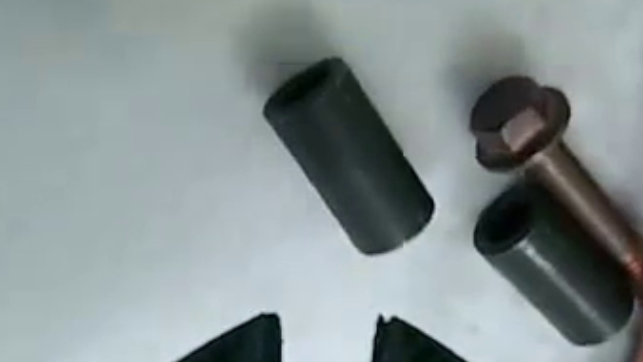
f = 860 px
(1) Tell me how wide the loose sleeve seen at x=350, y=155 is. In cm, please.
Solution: Close to 1.8 centimetres.
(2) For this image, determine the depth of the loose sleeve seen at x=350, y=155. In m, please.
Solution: That's 0.161 metres.
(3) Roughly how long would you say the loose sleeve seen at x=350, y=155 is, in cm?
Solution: I'd guess 4.0 centimetres.
